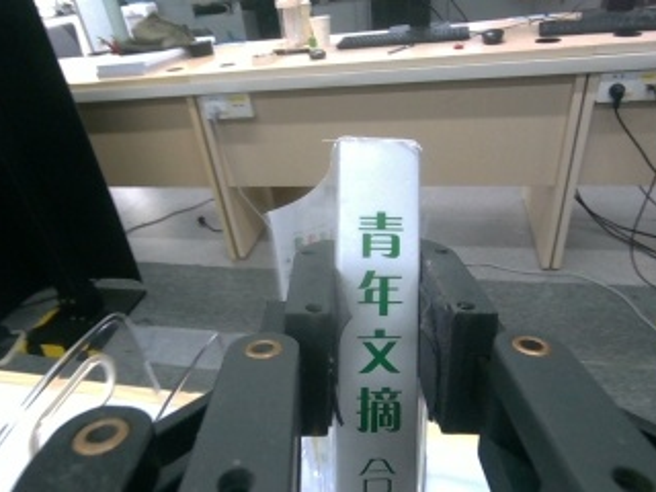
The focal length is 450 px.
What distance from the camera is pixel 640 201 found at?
1861 millimetres

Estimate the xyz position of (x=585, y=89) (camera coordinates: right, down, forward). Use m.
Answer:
(0.712, -0.434, 1.223)

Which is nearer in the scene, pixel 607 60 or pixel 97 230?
pixel 607 60

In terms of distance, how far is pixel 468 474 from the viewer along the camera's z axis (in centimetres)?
35.0

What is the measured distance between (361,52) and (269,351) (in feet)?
5.07

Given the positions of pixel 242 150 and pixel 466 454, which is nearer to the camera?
pixel 466 454

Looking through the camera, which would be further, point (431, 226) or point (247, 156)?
point (431, 226)

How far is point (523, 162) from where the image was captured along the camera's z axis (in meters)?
1.40

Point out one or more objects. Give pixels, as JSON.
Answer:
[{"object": "box", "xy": [89, 370]}]

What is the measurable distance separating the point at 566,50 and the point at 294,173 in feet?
2.97

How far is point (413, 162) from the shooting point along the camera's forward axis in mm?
97

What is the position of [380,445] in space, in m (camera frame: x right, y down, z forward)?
(0.011, 0.042, 0.092)

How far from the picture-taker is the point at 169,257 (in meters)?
1.93

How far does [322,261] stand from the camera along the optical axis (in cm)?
9.5

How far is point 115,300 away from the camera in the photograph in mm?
1627

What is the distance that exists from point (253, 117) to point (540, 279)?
1132mm

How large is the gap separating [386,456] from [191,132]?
5.342ft

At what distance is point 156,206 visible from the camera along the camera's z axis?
2.37 m
